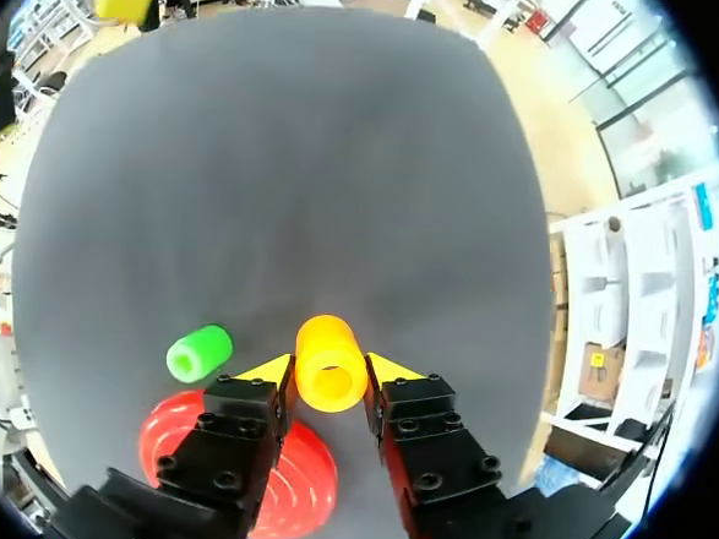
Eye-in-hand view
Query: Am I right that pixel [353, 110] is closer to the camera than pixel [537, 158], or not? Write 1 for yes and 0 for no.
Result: 1
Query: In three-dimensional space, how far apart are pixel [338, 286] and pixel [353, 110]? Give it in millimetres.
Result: 147 millimeters.
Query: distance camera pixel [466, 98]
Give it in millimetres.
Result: 219 millimeters.
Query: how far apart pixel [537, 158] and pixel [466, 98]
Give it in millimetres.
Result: 1492 millimeters.
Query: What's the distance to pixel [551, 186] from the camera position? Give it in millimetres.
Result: 1216 millimeters.
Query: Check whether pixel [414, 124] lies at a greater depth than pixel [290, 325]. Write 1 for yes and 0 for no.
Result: 1
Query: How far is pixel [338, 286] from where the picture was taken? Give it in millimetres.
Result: 177 millimeters.
